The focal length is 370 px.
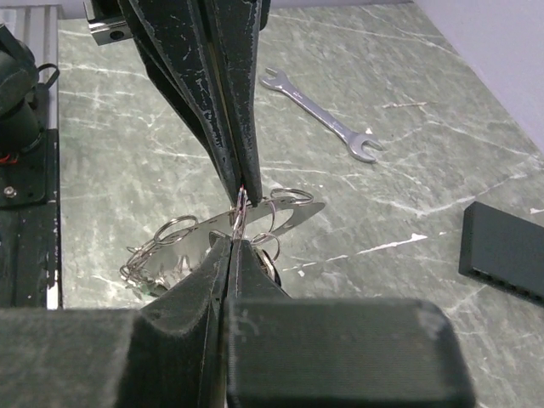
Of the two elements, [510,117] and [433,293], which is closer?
[433,293]

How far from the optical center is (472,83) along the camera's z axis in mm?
672

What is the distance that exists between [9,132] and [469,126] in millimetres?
651

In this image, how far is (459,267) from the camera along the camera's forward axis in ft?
1.522

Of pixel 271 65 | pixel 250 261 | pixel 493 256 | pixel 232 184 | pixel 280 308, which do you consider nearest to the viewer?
pixel 280 308

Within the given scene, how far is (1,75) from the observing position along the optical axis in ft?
1.116

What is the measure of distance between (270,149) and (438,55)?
0.414 meters

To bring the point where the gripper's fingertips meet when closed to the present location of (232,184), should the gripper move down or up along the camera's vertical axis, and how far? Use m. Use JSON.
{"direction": "up", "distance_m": 0.026}

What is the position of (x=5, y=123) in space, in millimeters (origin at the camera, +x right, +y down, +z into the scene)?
(-294, -89, 385)

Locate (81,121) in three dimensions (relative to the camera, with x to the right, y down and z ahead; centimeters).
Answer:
(-26.1, -11.3, 48.6)

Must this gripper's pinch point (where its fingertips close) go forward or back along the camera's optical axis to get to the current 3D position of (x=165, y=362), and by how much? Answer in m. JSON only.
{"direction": "back", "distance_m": 0.103}

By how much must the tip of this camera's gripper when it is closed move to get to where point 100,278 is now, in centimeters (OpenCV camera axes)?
(-16.8, 6.1, 23.3)

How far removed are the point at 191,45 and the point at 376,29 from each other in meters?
0.701

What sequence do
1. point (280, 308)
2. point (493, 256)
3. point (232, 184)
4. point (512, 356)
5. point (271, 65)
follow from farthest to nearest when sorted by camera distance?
point (271, 65), point (493, 256), point (512, 356), point (232, 184), point (280, 308)

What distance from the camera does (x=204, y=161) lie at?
48.5 cm

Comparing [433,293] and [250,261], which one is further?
[433,293]

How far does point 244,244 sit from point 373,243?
356 mm

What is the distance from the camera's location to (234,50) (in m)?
0.119

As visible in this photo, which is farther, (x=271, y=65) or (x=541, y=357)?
(x=271, y=65)

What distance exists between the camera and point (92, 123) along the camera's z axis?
19.16 inches

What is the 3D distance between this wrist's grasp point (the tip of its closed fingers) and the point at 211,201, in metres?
0.313

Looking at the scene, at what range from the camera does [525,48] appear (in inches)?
23.97

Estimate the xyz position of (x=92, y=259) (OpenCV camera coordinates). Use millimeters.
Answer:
(-197, 61, 391)

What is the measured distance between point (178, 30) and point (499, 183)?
0.570 m

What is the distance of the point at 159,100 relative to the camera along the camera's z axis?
1.730 ft

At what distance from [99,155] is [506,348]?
1.748ft

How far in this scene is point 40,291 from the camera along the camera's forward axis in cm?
36.3
